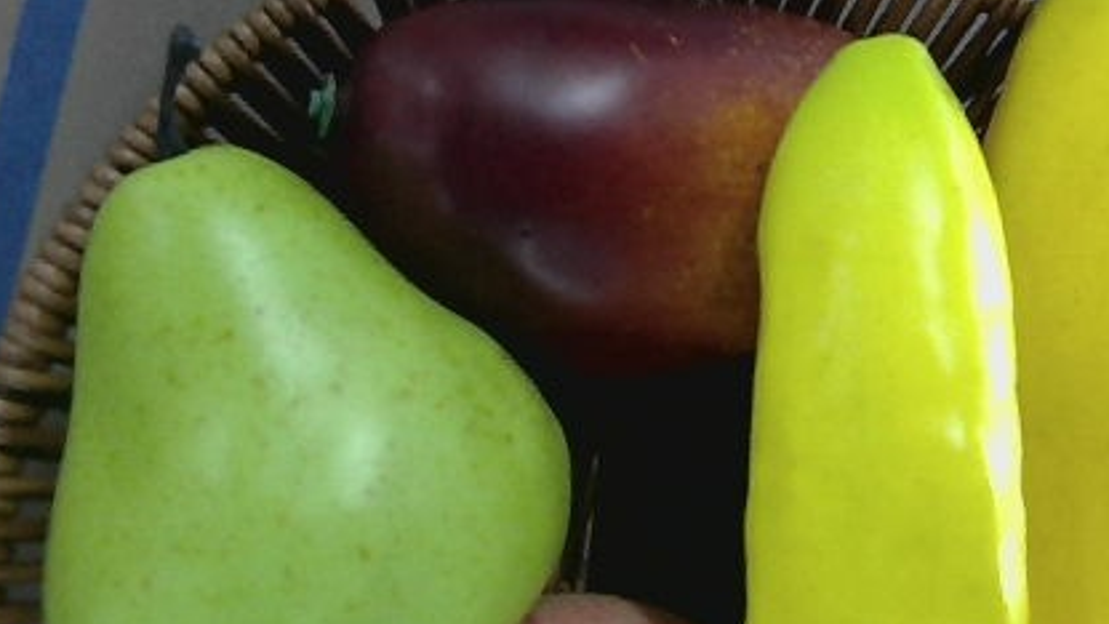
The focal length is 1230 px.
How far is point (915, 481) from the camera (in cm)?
14.8
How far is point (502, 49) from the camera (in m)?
0.18
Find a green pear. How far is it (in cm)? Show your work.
Location: (313, 489)
Opposite edges: (67, 448), (567, 511)
Size in the image = sqrt((567 - 67)^2 + (511 - 448)^2) = 504 px
Physical size ≈ 6.8 cm
Distance from the camera = focal length * physical size / size in the image = 1230 * 6.8 / 504 = 16.6 cm
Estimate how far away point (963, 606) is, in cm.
14.6
